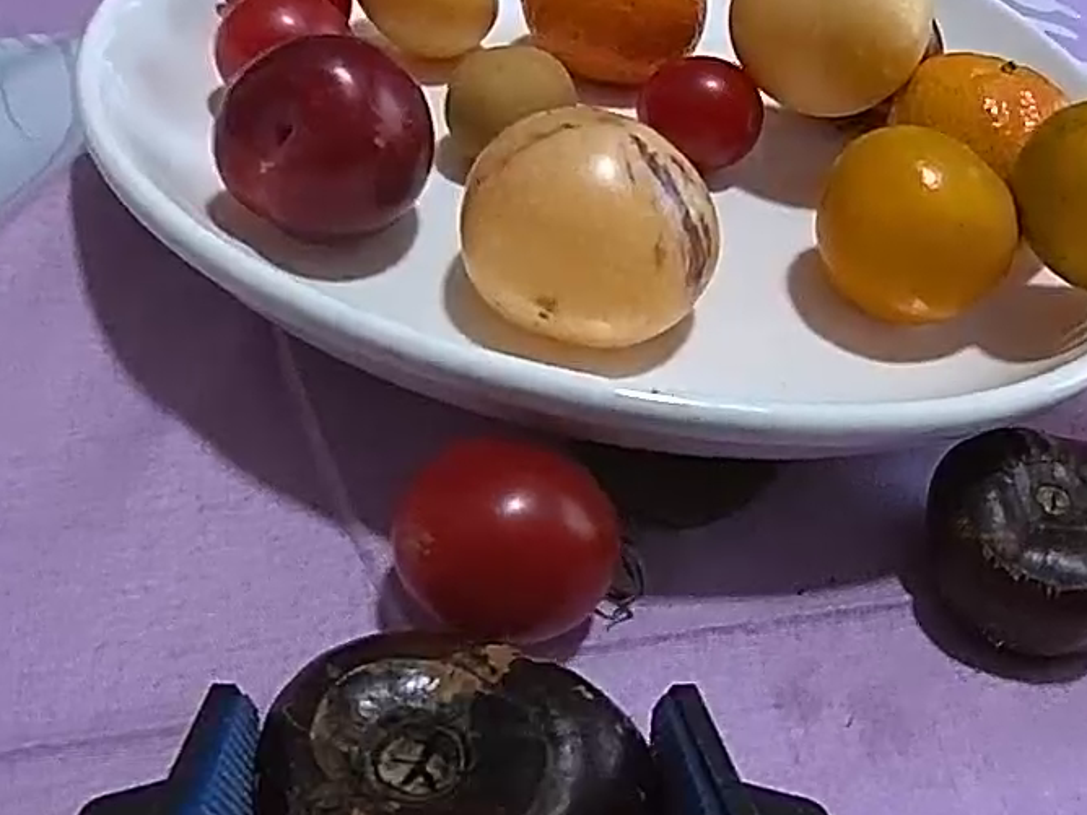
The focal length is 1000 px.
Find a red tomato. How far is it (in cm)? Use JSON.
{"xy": [502, 539], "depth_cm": 12.8}
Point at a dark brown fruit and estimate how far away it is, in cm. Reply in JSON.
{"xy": [448, 804], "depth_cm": 10.8}
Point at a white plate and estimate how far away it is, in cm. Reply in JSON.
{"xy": [773, 363], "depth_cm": 17.9}
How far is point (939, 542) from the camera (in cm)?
14.8
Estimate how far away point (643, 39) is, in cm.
22.6
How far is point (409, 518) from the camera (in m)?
0.134
